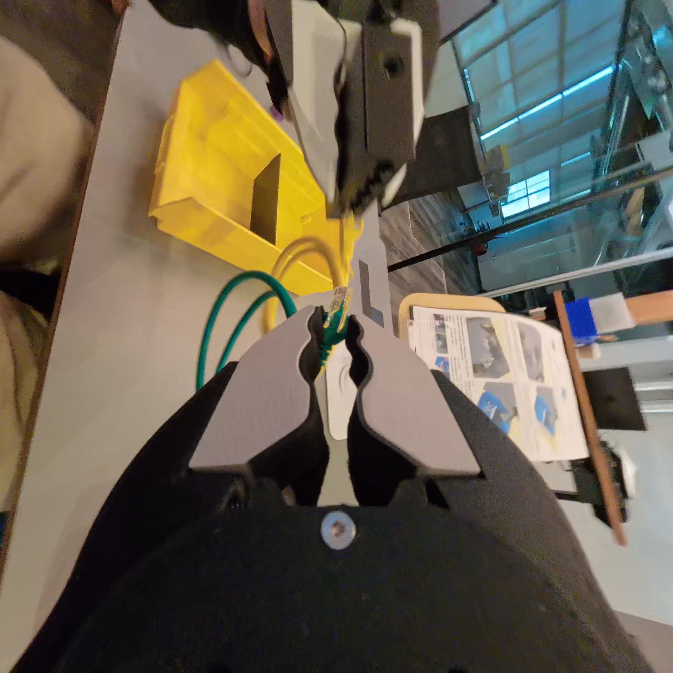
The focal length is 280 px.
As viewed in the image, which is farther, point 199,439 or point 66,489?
point 66,489

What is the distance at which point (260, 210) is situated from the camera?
1.540ft

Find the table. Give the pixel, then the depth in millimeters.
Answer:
[120, 327], 312 millimeters

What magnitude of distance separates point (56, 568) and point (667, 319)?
323.4 centimetres

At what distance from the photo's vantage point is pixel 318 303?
60.8 cm

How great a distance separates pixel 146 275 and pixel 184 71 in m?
0.352

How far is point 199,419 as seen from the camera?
0.073 m

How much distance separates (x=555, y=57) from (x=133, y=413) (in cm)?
663.9

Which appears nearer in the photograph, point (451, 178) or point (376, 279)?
point (376, 279)

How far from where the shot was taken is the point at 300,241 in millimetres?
238

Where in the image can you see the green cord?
[337, 320]

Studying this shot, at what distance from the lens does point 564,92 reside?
4.509 metres

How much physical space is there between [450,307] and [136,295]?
1.729ft

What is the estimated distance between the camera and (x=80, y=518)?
0.259 metres

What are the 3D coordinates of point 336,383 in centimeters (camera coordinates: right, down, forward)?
(0.0, 10.0, 60.1)

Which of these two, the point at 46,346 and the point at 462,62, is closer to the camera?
the point at 46,346

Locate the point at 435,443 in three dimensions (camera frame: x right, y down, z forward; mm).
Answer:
(24, 26, 69)

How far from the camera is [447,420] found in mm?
75

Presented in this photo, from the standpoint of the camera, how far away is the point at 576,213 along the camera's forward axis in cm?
448.6
